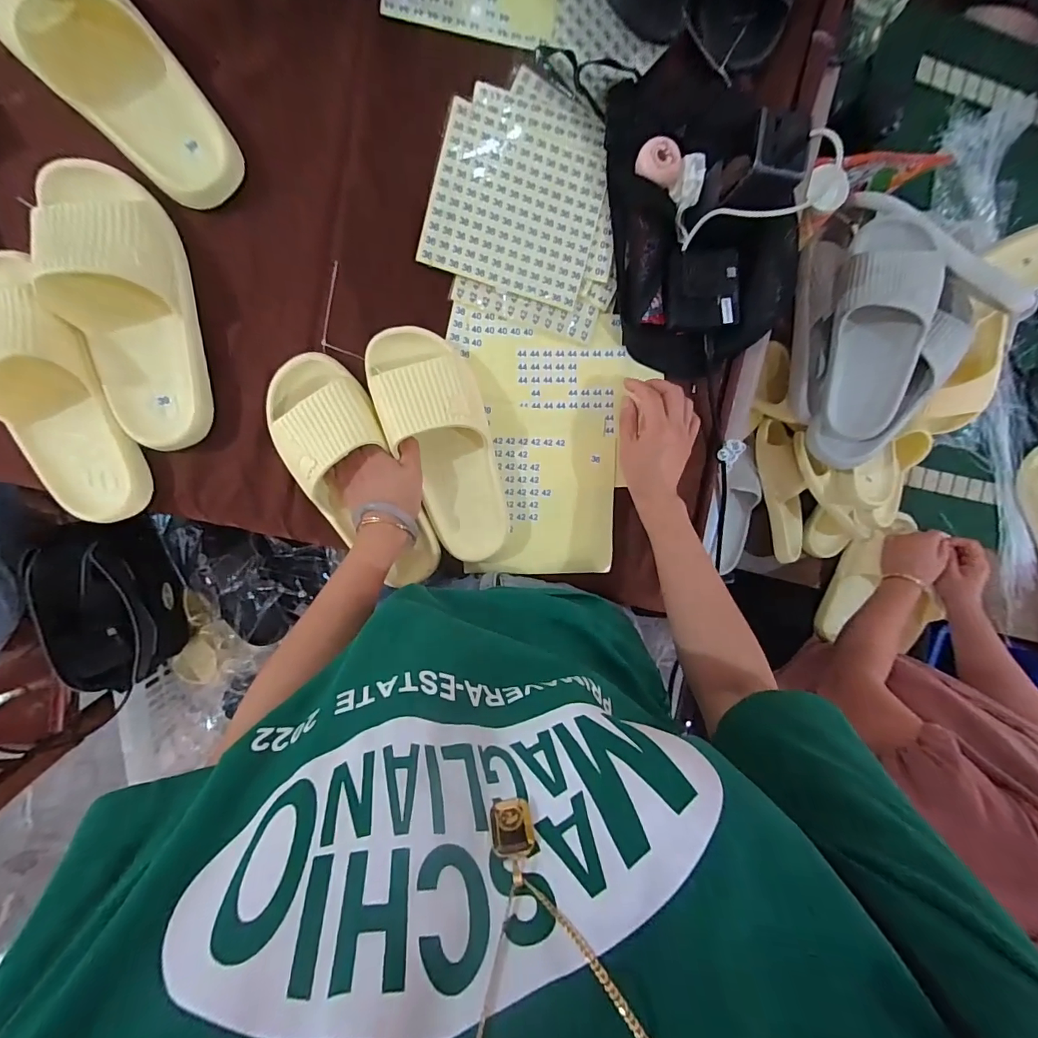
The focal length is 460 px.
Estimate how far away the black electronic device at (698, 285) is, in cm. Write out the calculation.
Edge pixels: (703, 250), (703, 333)
Actual span across the line of sight ≈ 8.9 cm
Span in the image = 333 − 250 = 83 px
Distance = focal length × actual span / span in the image = 460 × 8.9 / 83 = 49.3 cm
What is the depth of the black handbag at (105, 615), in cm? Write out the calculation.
Edge pixels: (105, 524), (105, 693)
Actual span across the line of sight ≈ 28.1 cm
Span in the image = 693 − 524 = 169 px
Distance = focal length × actual span / span in the image = 460 × 28.1 / 169 = 76.5 cm
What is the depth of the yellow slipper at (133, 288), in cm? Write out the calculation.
Edge pixels: (91, 160), (145, 447)
Actual span across the line of sight ≈ 26.9 cm
Span in the image = √((145 − 91)² + (447 − 160)²) = 292 px
Distance = focal length × actual span / span in the image = 460 × 26.9 / 292 = 42.4 cm
